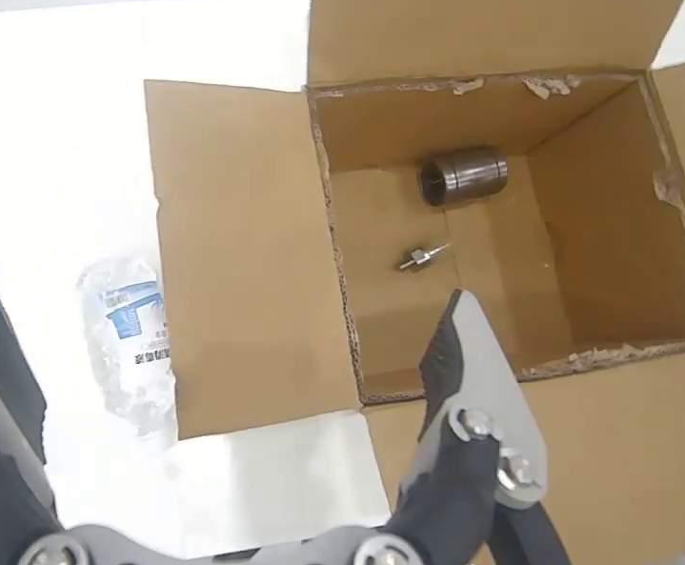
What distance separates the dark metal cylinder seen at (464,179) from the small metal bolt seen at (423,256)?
Approx. 8.6 centimetres
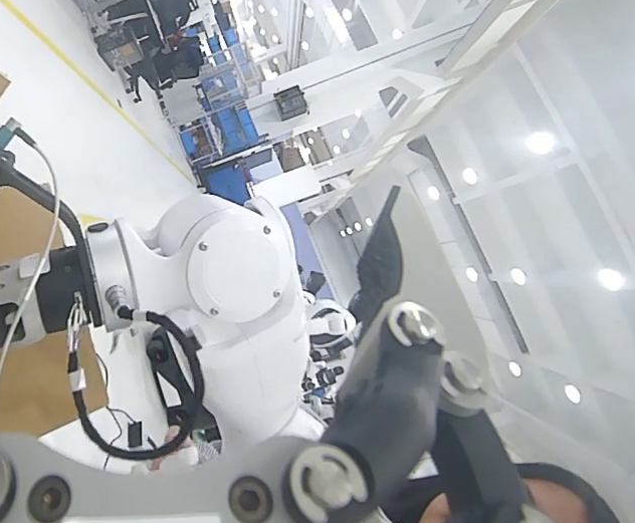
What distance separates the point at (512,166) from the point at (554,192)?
Approx. 68.3 centimetres
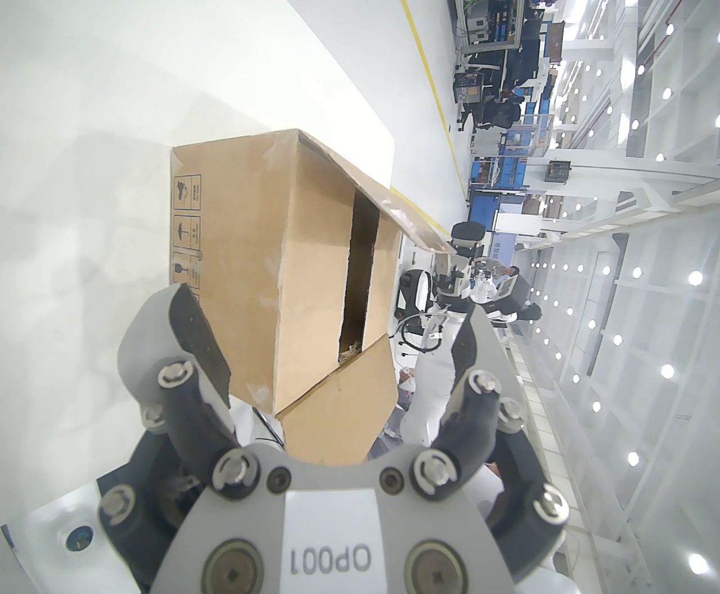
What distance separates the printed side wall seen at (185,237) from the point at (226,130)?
Approx. 14.9 centimetres
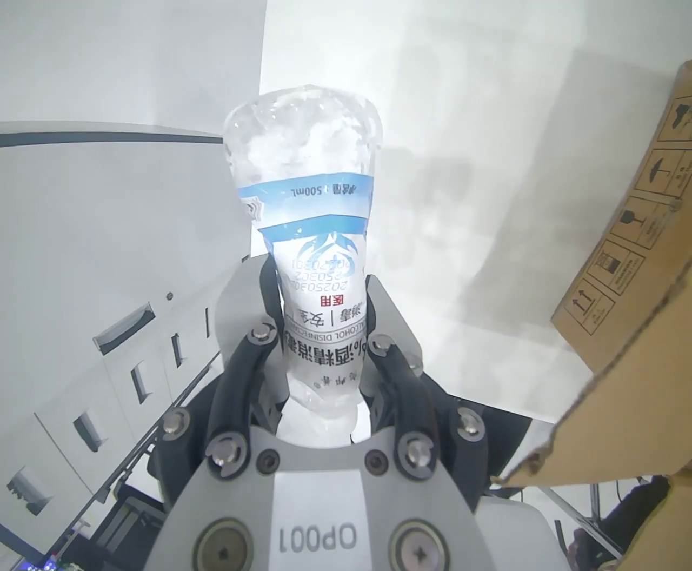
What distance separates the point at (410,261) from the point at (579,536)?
Approx. 135.9 centimetres
